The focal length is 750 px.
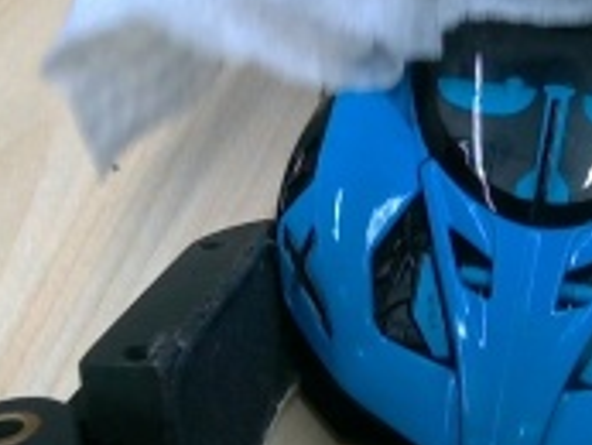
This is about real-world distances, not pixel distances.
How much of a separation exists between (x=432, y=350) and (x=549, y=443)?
0.018m

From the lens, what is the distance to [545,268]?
7.7 cm

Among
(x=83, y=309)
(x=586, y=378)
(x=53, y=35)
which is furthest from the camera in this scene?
(x=53, y=35)

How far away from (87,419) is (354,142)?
0.134ft

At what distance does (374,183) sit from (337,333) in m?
0.018

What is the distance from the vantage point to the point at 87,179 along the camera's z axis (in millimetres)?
139

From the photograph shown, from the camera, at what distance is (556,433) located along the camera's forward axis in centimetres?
8.1

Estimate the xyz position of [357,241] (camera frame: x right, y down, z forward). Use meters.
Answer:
(0.007, 0.002, 0.084)

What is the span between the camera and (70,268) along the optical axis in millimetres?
131

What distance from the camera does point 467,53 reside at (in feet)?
0.289

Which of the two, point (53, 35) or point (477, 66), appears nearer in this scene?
point (477, 66)

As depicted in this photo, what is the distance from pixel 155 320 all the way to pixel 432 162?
0.035 m

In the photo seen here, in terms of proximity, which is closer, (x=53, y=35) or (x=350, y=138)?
(x=350, y=138)

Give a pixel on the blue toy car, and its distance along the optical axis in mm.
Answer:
(538, 272), 78 mm

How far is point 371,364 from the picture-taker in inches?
3.20

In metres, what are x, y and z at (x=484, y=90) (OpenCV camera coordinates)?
(0.022, -0.016, 0.086)

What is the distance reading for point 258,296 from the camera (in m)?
0.084

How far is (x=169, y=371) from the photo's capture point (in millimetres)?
65
